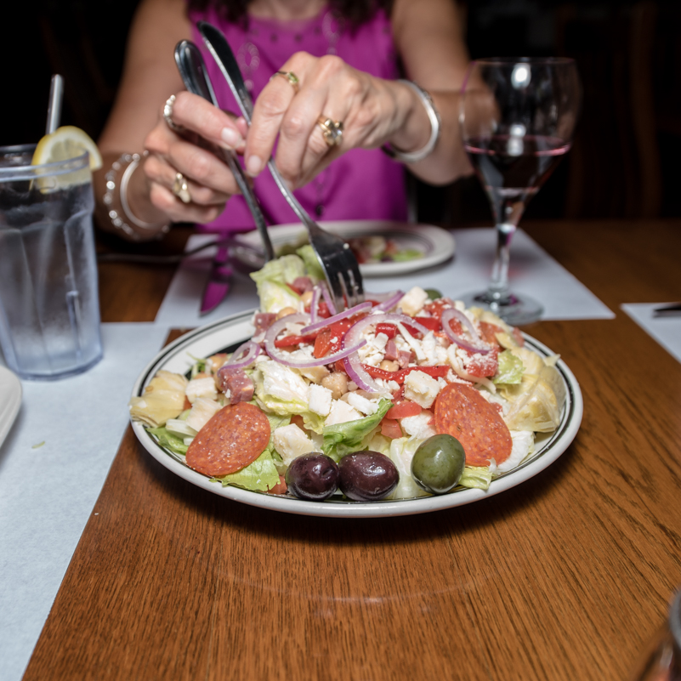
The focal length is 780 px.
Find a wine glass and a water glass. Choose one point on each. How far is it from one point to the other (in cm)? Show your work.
Wine glass: pixel (515, 149), depth ≈ 55.7 cm
Water glass: pixel (32, 255), depth ≈ 49.1 cm
Offset across the image ≈ 32.7 cm
Depth offset = 55.7 − 49.1 = 6.6 cm
Distance = √(offset across the image² + depth offset²) = √(32.7² + 6.6²) = 33.4 cm
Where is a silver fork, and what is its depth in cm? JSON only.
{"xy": [318, 237], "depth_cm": 51.7}
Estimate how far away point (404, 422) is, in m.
0.396
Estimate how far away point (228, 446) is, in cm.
37.3
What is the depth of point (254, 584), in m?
0.344
